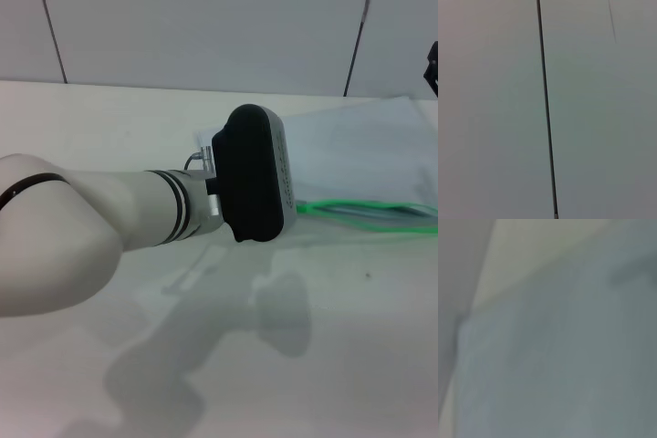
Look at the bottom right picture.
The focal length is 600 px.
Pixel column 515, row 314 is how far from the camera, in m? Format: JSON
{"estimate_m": 0.411}
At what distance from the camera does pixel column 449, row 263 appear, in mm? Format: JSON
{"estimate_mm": 449}
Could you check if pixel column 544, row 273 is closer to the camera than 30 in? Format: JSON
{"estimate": true}
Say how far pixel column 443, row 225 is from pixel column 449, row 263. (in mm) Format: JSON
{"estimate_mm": 28}
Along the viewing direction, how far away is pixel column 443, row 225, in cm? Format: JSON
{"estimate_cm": 45.2}
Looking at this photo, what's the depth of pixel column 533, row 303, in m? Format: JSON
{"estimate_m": 0.403}
